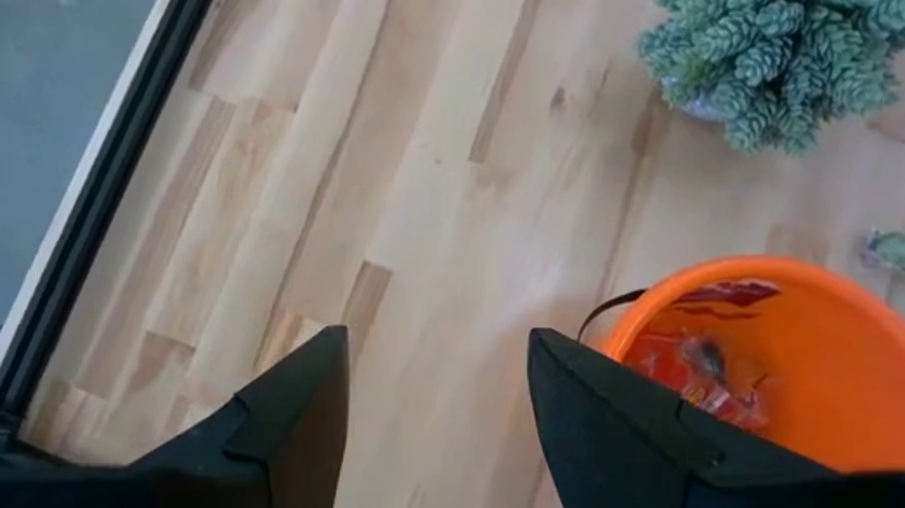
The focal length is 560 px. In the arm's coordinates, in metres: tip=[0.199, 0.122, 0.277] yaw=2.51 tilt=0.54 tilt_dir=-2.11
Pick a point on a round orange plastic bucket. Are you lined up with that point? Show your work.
Round orange plastic bucket: pixel (853, 401)
Where the gripper would land: (429, 359)
Offset right in the picture: about 0.221 m
Offset up in the picture: about -0.022 m
Picture right, in the arm's axes = (cos(yaw), sin(yaw)) = (cos(2.51), sin(2.51)) = (-0.807, 0.590)
Picture up, in the arm's axes = (-sin(yaw), cos(yaw)) = (-0.590, -0.807)
Move = offset right * picture right + offset up * picture up = 0.221 * (-0.807, 0.590) + (-0.022) * (-0.590, -0.807) = (-0.165, 0.148) m
Goal = tip + move = (0.199, 0.122) + (-0.165, 0.148) = (0.034, 0.270) m
Distance to move = sqrt((-0.165)^2 + 0.148^2) = 0.222 m
Lined up (within 0.02 m)? 0.222 >= 0.02, so no
